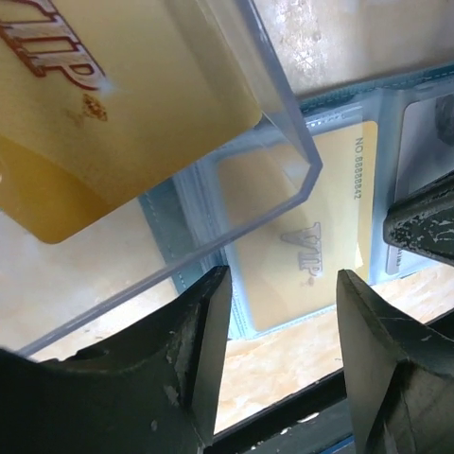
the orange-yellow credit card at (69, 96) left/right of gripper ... left
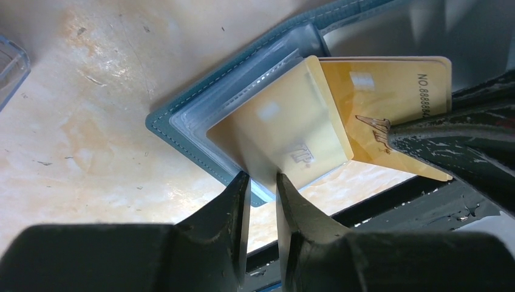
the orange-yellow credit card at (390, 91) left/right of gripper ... right
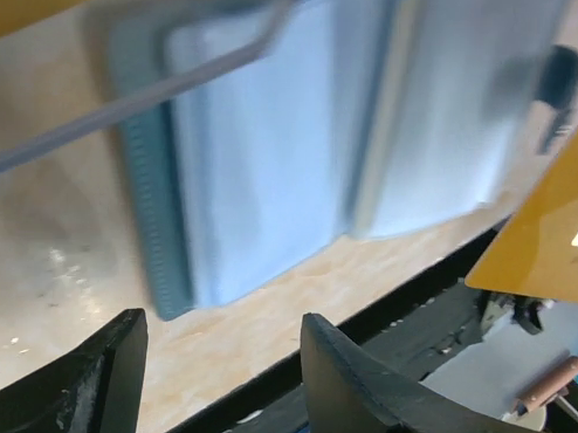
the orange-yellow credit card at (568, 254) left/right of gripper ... right
